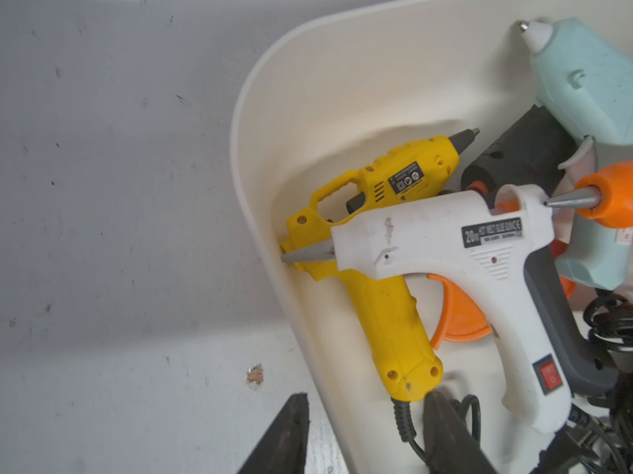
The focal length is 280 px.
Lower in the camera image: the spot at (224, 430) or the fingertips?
The spot at (224, 430).

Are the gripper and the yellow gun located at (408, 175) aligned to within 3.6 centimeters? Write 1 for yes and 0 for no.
0

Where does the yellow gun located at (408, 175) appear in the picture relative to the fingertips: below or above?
Above.

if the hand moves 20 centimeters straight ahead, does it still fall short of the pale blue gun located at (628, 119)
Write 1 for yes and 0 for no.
0

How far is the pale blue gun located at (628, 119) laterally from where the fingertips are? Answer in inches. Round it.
Right: 6 inches.

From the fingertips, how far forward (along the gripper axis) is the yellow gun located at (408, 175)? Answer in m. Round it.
About 0.08 meters.

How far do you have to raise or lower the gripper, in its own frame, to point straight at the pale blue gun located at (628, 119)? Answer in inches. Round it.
Up: 3 inches.

